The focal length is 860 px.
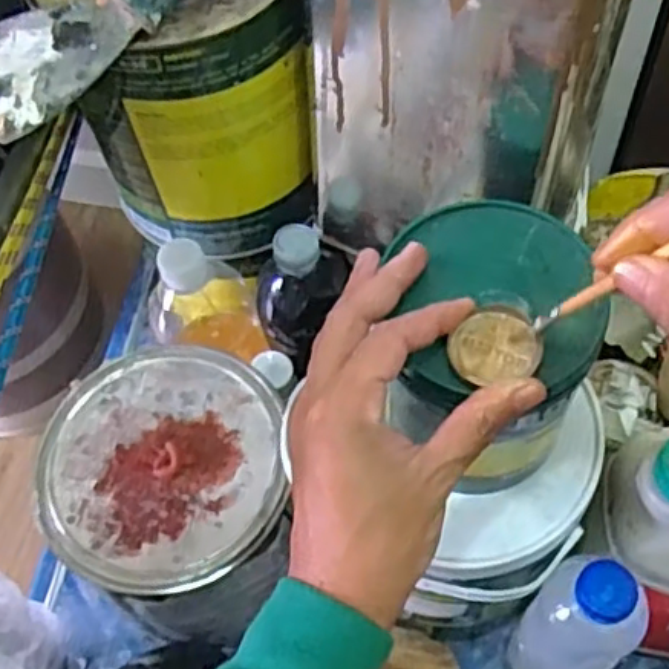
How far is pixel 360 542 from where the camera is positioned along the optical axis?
349 millimetres

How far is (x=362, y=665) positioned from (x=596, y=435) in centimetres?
22.0

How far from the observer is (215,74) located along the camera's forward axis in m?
0.462

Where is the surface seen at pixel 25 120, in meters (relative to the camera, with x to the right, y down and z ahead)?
(-0.151, -0.105, 0.421)

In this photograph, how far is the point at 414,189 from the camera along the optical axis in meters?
0.493

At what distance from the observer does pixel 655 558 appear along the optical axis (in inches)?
19.43

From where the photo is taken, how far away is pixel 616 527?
51.7 cm

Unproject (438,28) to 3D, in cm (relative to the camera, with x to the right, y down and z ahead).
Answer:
(4.9, -14.3, 40.1)

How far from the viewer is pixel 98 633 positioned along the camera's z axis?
26.65 inches

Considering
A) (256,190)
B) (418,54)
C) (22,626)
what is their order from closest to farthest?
(418,54)
(22,626)
(256,190)

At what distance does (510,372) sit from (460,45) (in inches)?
6.07

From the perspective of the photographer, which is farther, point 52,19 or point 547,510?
point 547,510

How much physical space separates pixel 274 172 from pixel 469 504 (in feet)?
0.809

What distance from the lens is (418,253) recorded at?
409 millimetres

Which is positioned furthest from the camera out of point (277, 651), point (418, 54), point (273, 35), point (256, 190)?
point (256, 190)

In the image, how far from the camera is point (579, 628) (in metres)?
0.481

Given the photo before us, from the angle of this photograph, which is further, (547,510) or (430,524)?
(547,510)

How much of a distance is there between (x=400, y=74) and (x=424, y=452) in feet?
0.634

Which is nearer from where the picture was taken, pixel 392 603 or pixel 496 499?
pixel 392 603

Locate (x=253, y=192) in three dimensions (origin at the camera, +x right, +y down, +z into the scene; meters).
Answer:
(-0.055, -0.097, 0.583)

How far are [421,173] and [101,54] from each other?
0.584 feet

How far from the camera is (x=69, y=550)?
505 millimetres

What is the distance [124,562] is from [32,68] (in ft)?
0.900
